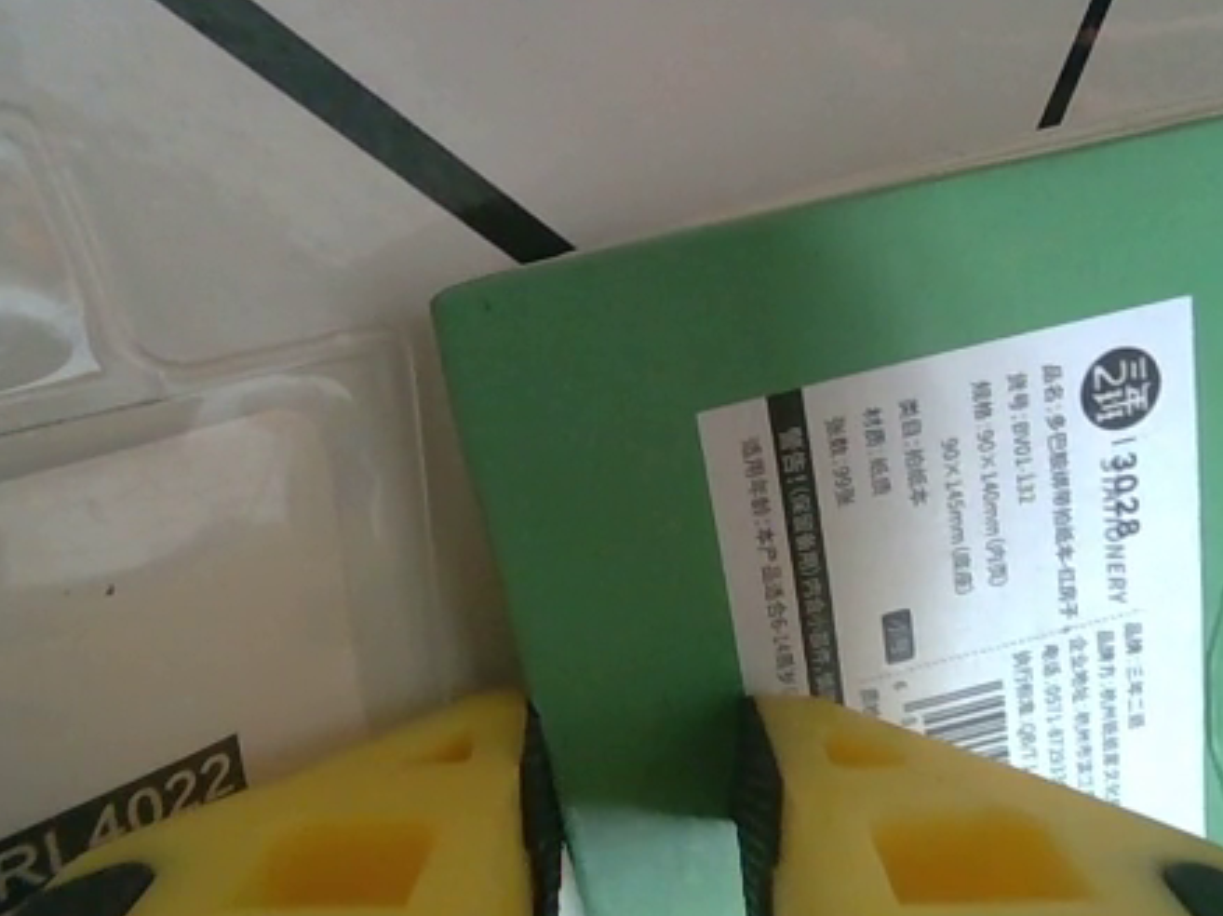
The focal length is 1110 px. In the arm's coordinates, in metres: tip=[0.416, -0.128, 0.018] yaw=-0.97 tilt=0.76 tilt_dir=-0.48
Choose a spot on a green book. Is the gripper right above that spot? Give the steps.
Green book: at (1104, 464)
Where the gripper would land: (653, 746)
Gap right in the image ≈ 0.026 m
Gap up in the image ≈ 0.025 m
Image right, in the arm's axes = (cos(yaw), sin(yaw)) = (cos(-0.97), sin(-0.97)) = (0.565, -0.825)
Image up, in the arm's axes = (-sin(yaw), cos(yaw)) = (0.825, 0.565)
Move = gap right × image right + gap up × image up = 0.026 × (0.565, -0.825) + 0.025 × (0.825, 0.565) = (0.035, -0.007) m
Goal = tip + move = (0.416, -0.128) + (0.035, -0.007) = (0.451, -0.135) m
Distance to move = √(0.035² + (-0.007)²) = 0.036 m
Lined up (within 0.02 m)? 0.036 ≥ 0.02, so no
